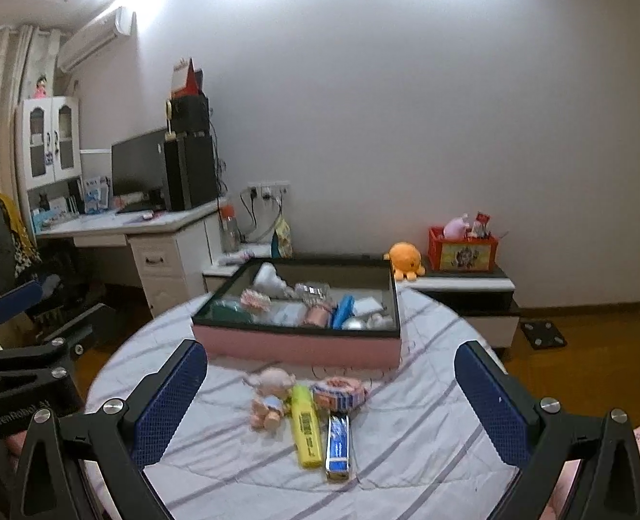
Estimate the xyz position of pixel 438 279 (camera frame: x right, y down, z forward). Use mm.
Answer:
(518, 87, 1232)

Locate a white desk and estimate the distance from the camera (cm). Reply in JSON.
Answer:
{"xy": [142, 228], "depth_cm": 115.2}

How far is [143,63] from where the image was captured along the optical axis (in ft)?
4.55

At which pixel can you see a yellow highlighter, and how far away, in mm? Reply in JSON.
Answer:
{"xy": [307, 430], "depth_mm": 254}

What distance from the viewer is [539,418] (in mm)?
55

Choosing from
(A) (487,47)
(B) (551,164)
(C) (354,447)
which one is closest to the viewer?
(C) (354,447)

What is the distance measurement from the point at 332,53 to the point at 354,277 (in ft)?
4.17

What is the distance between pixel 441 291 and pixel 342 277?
790 millimetres

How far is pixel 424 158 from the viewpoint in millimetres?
1352

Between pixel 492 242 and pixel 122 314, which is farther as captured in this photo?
pixel 122 314

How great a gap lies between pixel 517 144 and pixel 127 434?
1.71 metres

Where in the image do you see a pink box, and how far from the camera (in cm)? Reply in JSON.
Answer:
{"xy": [296, 346], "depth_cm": 35.7}

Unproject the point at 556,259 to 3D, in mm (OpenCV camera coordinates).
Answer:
(1412, -2, 1368)

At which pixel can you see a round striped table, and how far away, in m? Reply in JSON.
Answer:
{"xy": [407, 483], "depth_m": 0.194}

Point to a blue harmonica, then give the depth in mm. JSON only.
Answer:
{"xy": [337, 447], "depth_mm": 233}

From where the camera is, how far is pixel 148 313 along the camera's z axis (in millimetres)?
1820

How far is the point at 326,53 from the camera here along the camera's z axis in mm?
1241

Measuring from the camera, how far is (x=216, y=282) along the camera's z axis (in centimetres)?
136.3

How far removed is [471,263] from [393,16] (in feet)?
4.32

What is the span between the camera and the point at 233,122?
1.45 metres

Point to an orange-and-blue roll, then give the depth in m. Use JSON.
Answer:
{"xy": [338, 394], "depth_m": 0.273}

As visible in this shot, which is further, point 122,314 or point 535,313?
point 122,314

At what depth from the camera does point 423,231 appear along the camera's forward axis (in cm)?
148.2
